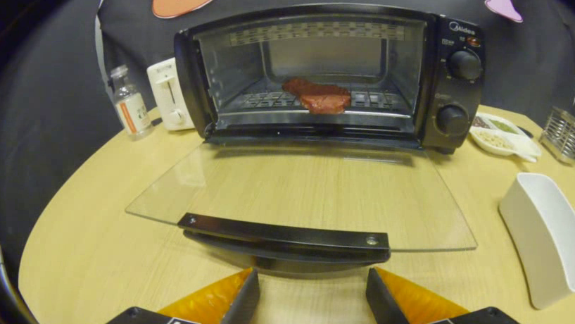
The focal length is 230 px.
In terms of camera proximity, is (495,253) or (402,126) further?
(402,126)

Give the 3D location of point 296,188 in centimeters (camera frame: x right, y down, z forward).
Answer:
(0.9, 2.9, 21.8)

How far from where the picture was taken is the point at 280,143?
311mm

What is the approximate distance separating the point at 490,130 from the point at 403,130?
20.8 cm

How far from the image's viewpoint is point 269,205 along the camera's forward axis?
7.84 inches

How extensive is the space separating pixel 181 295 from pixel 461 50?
0.34 meters

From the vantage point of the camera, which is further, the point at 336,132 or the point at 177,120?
the point at 177,120

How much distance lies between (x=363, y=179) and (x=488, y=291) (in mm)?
174

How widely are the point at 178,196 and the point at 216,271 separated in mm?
115

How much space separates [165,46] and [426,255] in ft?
2.62

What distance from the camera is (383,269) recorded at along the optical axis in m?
0.13

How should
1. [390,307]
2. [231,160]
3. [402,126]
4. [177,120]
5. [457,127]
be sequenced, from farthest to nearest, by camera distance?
[177,120]
[231,160]
[402,126]
[457,127]
[390,307]

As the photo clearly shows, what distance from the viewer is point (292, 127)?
263mm

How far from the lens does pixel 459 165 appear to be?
0.737 ft

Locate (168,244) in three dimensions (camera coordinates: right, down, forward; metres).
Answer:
(-0.106, 0.076, 0.163)

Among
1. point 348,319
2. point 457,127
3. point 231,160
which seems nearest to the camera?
point 348,319

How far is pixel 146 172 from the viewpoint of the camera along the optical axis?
0.925 feet

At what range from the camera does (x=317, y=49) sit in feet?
1.26

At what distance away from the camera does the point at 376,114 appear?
24.4 cm

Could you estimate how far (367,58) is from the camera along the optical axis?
1.241ft

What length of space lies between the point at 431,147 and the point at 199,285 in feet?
0.94

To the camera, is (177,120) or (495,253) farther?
(177,120)

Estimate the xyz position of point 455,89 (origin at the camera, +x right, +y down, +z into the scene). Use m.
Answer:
(0.170, -0.095, 0.176)
